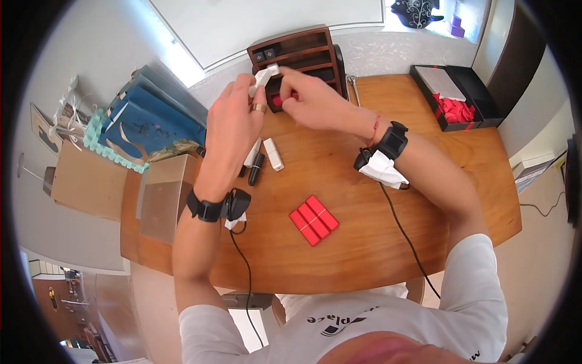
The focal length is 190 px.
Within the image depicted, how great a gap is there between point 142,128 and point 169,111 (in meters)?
0.082

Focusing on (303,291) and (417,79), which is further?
(417,79)

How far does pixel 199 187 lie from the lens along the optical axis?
0.801ft

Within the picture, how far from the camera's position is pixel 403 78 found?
0.394 m

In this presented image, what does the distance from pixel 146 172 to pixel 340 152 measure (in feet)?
2.178

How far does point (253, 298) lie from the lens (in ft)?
2.423

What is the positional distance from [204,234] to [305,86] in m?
0.268

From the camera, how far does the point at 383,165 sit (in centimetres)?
24.9

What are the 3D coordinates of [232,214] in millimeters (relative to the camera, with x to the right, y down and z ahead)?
(-104, 53, 283)

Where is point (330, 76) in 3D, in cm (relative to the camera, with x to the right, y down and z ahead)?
(6.8, -21.6, 33.4)

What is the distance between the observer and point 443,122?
0.306 meters

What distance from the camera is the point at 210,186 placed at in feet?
0.789

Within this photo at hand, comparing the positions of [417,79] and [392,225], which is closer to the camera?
[392,225]

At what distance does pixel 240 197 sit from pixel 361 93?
1.195 feet

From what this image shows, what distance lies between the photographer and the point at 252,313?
506 mm

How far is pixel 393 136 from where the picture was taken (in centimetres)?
22.7

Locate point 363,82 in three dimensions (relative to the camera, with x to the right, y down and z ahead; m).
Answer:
(0.173, -0.262, 0.419)

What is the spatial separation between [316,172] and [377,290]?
0.319 metres

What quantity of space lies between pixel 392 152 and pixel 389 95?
9.28 inches

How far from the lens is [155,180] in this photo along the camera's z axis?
1.540 feet
